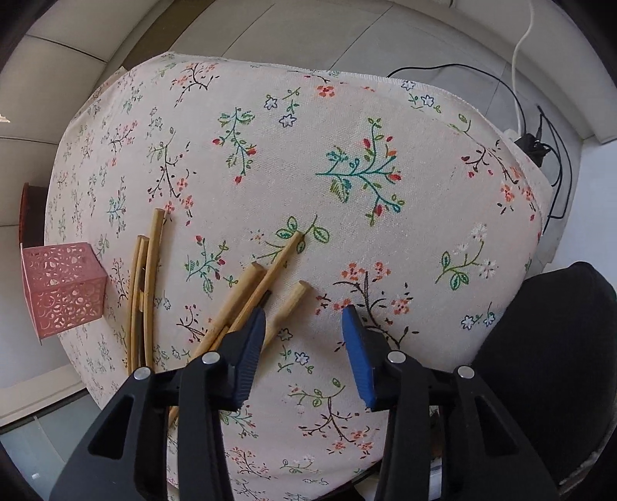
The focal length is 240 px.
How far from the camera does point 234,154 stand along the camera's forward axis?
0.442 ft

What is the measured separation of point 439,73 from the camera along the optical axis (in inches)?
11.82

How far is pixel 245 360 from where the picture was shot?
8.2 centimetres

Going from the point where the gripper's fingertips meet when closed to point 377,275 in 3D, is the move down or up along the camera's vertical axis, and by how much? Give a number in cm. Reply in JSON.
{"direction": "up", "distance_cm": 2.5}

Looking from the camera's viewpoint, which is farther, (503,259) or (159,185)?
(159,185)

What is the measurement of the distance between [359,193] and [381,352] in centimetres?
7.8

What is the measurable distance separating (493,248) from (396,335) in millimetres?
73

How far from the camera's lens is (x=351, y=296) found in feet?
0.41

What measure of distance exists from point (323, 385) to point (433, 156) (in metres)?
0.15

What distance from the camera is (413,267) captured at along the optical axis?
0.11m

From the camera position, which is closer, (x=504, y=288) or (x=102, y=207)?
(x=504, y=288)

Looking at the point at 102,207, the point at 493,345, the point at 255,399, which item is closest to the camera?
the point at 493,345

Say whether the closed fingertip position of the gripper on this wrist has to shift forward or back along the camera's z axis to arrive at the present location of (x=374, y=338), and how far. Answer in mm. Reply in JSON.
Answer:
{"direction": "back", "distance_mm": 39}

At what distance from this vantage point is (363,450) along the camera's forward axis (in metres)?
0.13

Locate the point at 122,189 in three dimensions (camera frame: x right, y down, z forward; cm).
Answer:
(-17.4, -6.2, 17.1)

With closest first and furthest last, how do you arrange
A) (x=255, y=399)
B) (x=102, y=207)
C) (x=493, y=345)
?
(x=493, y=345)
(x=255, y=399)
(x=102, y=207)

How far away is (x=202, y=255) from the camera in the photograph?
14.8 centimetres

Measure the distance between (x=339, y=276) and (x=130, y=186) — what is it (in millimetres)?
196

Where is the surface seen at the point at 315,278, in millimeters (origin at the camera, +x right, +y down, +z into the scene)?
(6, 13, 128)

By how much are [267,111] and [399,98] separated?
3.60 inches

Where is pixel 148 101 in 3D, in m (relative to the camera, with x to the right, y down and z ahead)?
(-0.152, -0.149, 0.157)

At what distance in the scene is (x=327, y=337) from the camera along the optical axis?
0.426ft

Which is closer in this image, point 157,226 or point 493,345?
point 493,345

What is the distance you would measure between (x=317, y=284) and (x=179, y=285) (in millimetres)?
102

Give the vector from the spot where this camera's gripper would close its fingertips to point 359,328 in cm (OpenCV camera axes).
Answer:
(2.2, -0.4, -3.2)

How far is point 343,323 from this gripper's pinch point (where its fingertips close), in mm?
22

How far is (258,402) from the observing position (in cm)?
14.8
